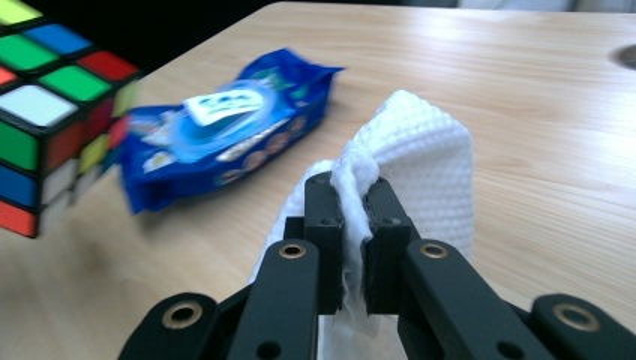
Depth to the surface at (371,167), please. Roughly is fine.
Around 9 centimeters
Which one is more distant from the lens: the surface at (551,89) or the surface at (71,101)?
The surface at (551,89)
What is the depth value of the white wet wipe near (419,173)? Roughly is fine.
Around 11 centimeters
